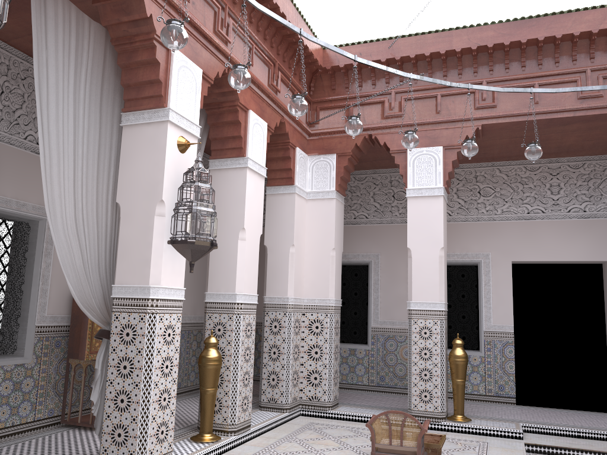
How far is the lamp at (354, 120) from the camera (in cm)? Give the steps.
Edges: (354, 61), (360, 133)
Actual size ≈ 30.7 cm
Apparent size = √((360 - 354)² + (133 - 61)²) = 72 px
Focal length ≈ 530 px
Depth = focal length · actual size / apparent size = 530 · 30.7 / 72 = 226.0 cm
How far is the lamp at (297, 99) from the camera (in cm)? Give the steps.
Edges: (300, 28), (304, 114)
Actual size ≈ 33.6 cm
Apparent size = √((304 - 300)² + (114 - 28)²) = 86 px
Depth = focal length · actual size / apparent size = 530 · 33.6 / 86 = 207.1 cm
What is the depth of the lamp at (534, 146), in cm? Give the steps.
Edges: (531, 87), (541, 157)
Actual size ≈ 33.4 cm
Apparent size = √((541 - 531)² + (157 - 87)²) = 71 px
Depth = focal length · actual size / apparent size = 530 · 33.4 / 71 = 249.3 cm
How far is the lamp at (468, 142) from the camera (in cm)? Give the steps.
Edges: (468, 88), (477, 153)
Actual size ≈ 30.8 cm
Apparent size = √((477 - 468)² + (153 - 88)²) = 66 px
Depth = focal length · actual size / apparent size = 530 · 30.8 / 66 = 247.3 cm
